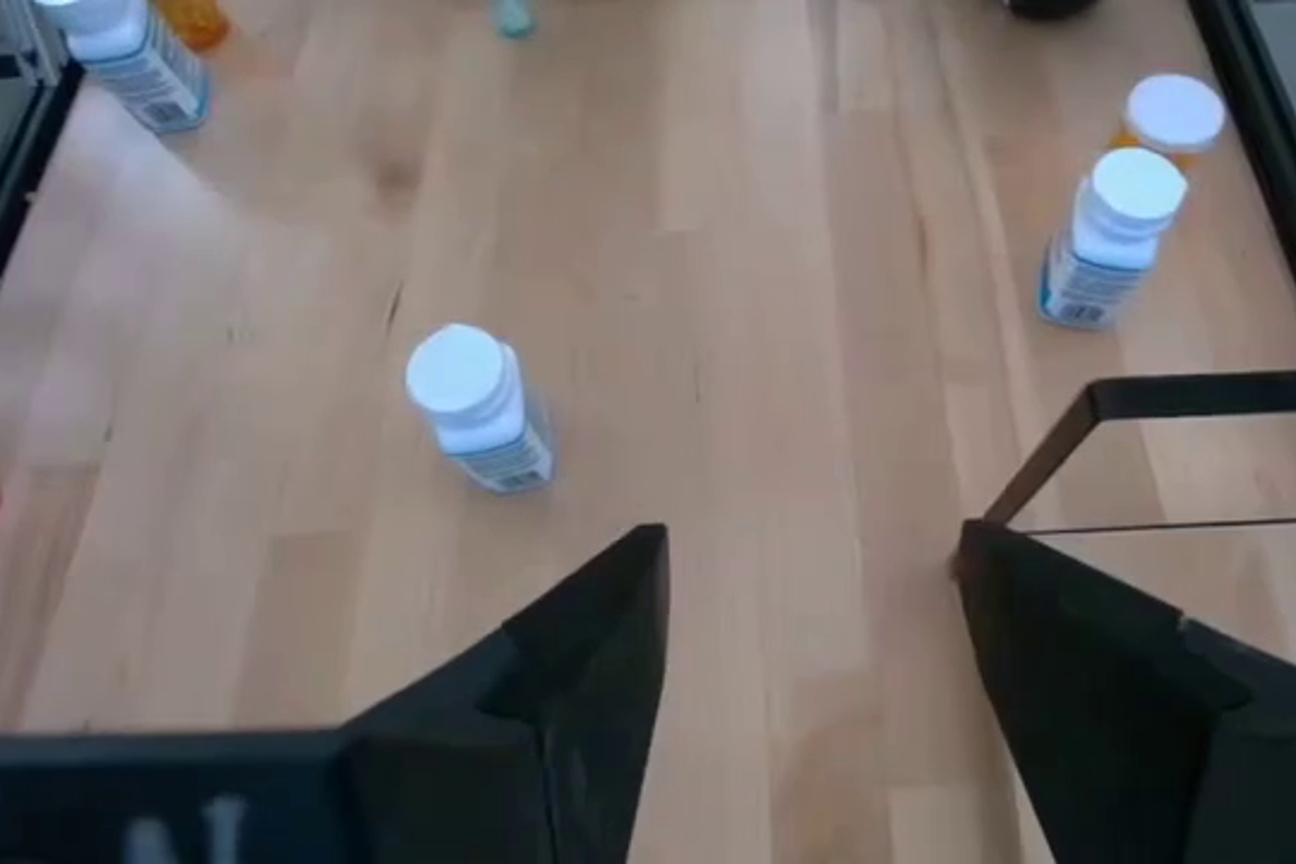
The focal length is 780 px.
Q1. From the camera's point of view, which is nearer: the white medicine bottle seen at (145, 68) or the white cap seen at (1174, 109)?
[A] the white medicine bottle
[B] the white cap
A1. B

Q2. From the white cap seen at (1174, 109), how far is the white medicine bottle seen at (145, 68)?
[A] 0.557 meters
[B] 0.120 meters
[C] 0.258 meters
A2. A

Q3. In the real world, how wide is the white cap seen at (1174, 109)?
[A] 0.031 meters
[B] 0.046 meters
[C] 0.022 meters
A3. B

